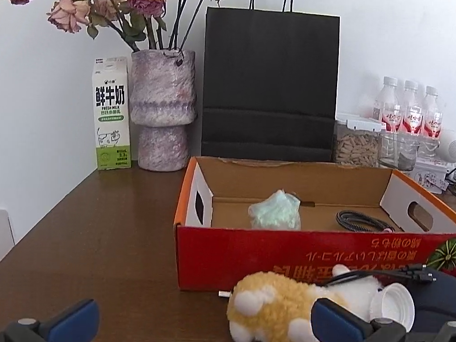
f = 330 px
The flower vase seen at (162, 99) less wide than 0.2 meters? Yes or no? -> yes
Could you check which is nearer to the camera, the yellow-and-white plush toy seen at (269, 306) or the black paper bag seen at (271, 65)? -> the yellow-and-white plush toy
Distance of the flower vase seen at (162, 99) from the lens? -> 0.593 meters
